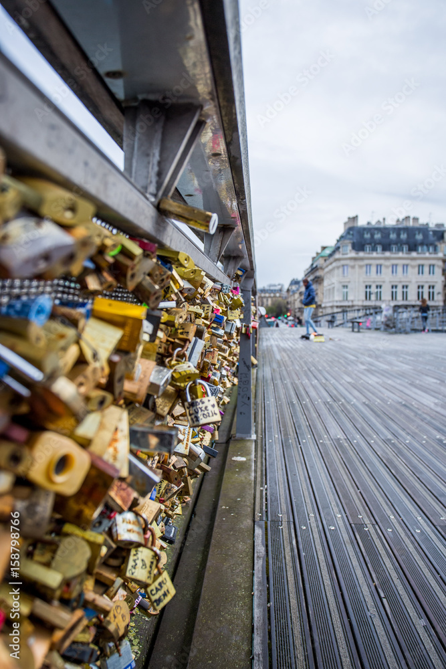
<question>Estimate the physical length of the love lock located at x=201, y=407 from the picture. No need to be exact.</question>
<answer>7 centimetres.</answer>
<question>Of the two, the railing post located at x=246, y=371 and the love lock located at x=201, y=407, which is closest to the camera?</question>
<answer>The love lock.</answer>
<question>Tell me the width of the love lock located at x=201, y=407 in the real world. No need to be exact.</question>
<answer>5 centimetres.</answer>
